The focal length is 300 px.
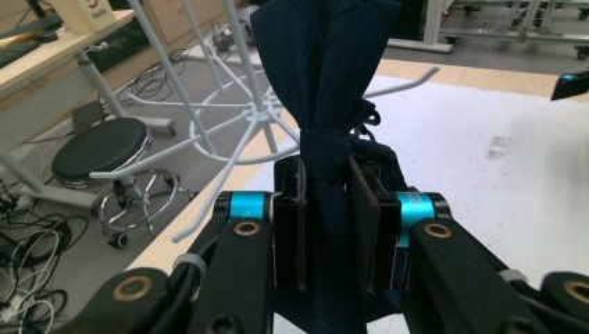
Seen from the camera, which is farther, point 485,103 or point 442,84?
point 442,84

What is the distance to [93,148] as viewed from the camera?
99.9 cm

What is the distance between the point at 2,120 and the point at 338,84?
1788 mm

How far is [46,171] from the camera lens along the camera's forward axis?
173.6 centimetres

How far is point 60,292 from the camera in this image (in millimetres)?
1131

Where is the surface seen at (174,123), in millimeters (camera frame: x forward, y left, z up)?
(1769, 708, 257)

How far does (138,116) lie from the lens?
200.4 centimetres

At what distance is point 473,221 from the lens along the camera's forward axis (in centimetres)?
33.9

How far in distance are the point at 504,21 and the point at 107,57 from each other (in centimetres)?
275.8

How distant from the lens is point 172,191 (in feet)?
4.40

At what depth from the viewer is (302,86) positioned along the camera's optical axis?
0.301ft

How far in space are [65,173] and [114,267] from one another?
445 millimetres

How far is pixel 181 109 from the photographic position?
1977 mm

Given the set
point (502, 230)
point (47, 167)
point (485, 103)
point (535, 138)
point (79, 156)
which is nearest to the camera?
point (502, 230)

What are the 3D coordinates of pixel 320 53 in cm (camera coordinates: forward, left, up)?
(8.9, -0.8, 3.3)

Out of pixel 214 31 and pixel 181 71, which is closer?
pixel 181 71

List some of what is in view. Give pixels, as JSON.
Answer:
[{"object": "white wire rack", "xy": [249, 116]}]

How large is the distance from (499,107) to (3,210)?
6.629 ft
